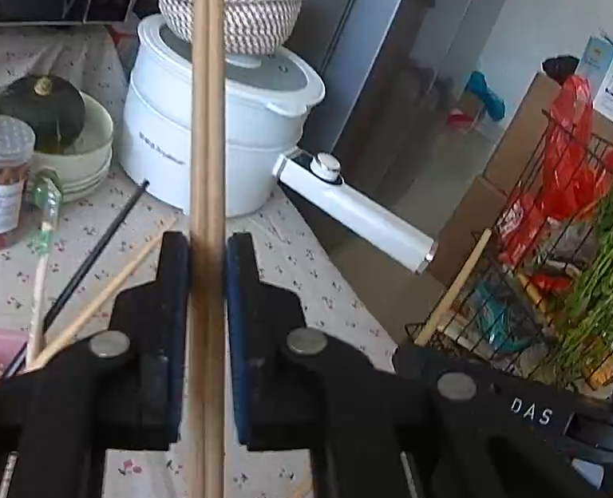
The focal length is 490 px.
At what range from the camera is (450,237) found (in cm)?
126.3

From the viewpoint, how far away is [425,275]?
51.97 inches

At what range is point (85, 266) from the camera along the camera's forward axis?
0.44 metres

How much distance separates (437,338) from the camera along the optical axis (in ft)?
2.33

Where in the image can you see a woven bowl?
(231, 9)

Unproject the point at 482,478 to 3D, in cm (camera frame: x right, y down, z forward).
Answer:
(2.5, 3.3, 6.0)

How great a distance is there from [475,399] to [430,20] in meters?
0.81

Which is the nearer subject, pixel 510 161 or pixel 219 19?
pixel 219 19

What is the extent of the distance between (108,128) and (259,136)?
0.550 ft

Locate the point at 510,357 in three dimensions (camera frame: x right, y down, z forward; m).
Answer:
(0.265, 0.152, 0.589)

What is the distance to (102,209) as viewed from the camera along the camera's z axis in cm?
51.2

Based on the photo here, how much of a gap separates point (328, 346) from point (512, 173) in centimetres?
117.4

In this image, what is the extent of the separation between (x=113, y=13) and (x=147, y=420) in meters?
0.68

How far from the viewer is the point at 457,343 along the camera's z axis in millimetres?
683

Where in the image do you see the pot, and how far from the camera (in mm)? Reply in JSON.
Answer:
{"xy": [266, 136], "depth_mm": 517}

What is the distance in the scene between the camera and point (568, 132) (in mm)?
516

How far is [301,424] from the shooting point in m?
0.08

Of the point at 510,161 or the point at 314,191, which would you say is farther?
the point at 510,161

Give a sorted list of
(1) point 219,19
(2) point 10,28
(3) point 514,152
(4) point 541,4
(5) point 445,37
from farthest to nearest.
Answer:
(4) point 541,4
(3) point 514,152
(5) point 445,37
(2) point 10,28
(1) point 219,19
